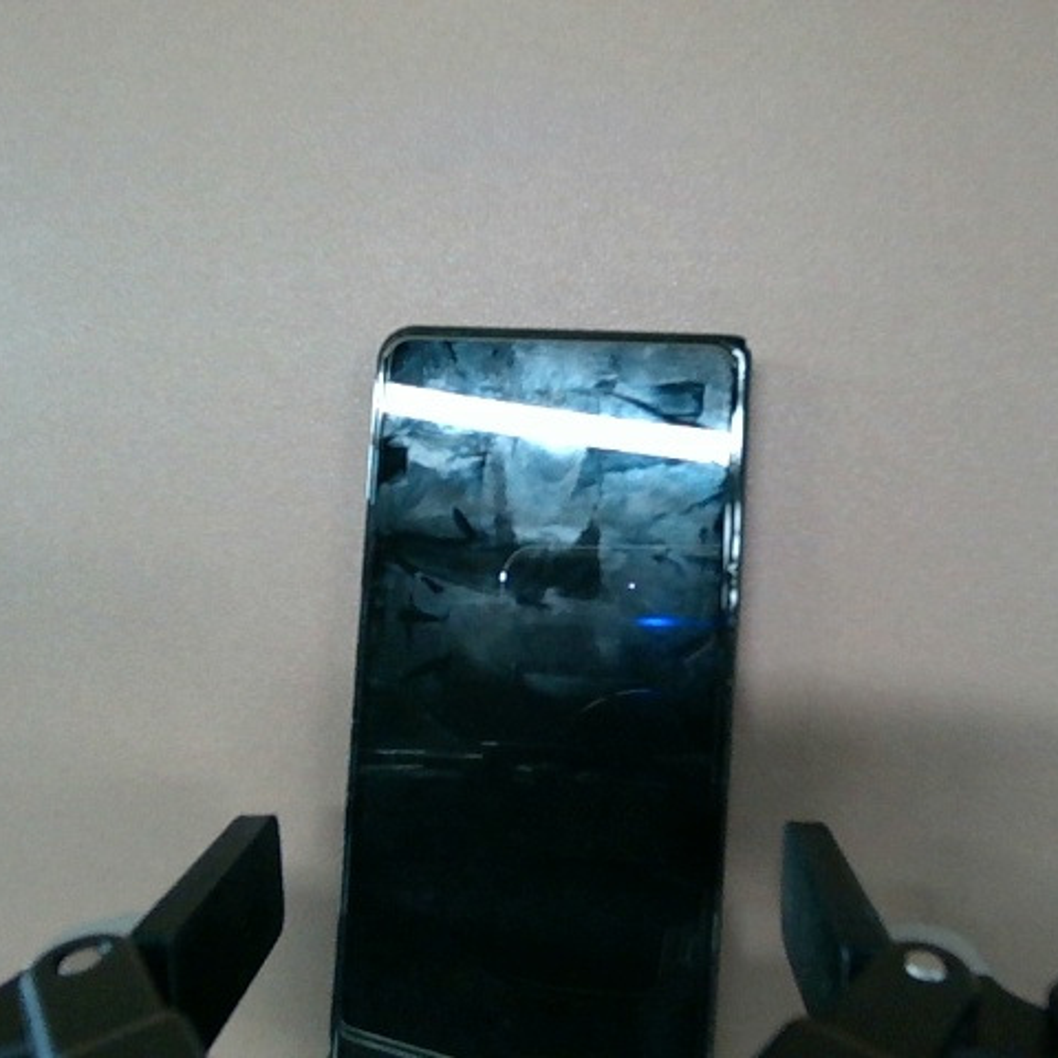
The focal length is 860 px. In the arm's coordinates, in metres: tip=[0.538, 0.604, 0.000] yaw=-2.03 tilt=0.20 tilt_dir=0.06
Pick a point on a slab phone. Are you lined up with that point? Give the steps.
Slab phone: at (543, 706)
Going straight down, the gripper lands at: (540, 842)
Error right in the picture ~ 0.001 m
Error up in the picture ~ 0.027 m
Picture right, in the arm's axes = (cos(yaw), sin(yaw)) = (cos(-2.03), sin(-2.03)) = (-0.443, -0.896)
Picture up, in the arm's axes = (-sin(yaw), cos(yaw)) = (0.896, -0.443)
Move = error right * picture right + error up * picture up = 0.001 * (-0.443, -0.896) + 0.027 * (0.896, -0.443) = (0.024, -0.013) m
New position = tip + move = (0.538, 0.604) + (0.024, -0.013) = (0.562, 0.591) m
Distance to move = sqrt(0.024**2 + (-0.013)**2) = 0.027 m
Lined up (within 0.02 m)? 0.027 >= 0.02, so no
